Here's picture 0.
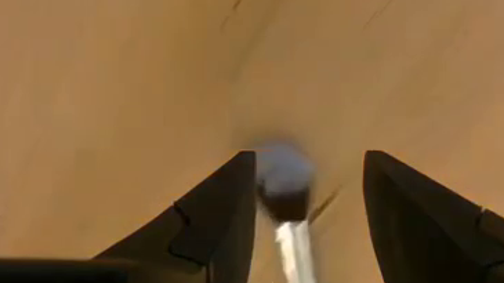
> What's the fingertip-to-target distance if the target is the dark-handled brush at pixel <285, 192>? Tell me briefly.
I'd put it at 5.7 centimeters.
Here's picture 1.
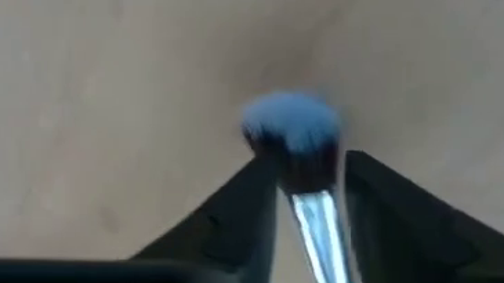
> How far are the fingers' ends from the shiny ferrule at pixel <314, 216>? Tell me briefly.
Distance is 1.6 centimeters.
